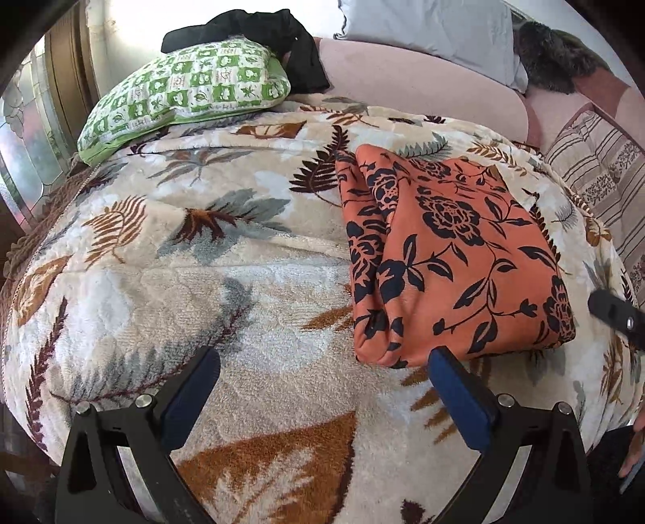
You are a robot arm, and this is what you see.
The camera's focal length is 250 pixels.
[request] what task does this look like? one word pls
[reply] Folding
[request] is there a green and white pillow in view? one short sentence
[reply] Yes, there is a green and white pillow at the upper left.
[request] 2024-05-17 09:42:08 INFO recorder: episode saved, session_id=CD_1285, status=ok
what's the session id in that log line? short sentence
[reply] The session id is CD_1285.
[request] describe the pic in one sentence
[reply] Two dark grippers reach over a leaf-patterned blanket with a folded orange floral cloth on it, with pillows and other fabrics behind.
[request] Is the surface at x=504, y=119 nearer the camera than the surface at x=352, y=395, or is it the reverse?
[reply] The closer one is the surface at x=352, y=395.
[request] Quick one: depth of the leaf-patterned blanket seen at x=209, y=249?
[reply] About 0.230 meters.
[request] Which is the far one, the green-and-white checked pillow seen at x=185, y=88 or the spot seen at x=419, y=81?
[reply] I'd go with the spot seen at x=419, y=81.
